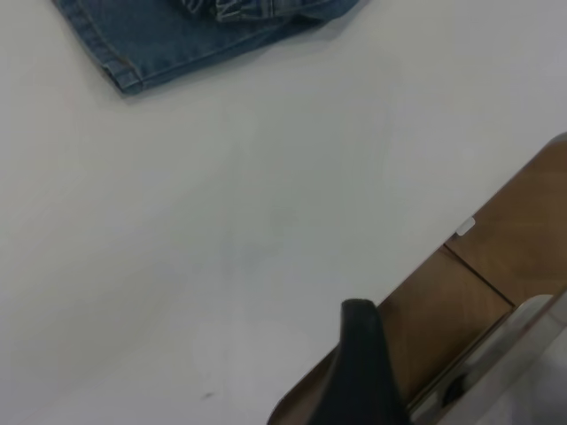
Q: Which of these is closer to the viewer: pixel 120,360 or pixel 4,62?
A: Pixel 120,360
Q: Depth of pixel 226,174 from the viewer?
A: 423 millimetres
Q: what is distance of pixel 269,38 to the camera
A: 466 millimetres
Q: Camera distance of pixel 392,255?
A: 408 millimetres
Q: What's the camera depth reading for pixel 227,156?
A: 428 millimetres
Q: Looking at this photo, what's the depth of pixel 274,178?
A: 424 millimetres
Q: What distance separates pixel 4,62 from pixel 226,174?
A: 205 millimetres
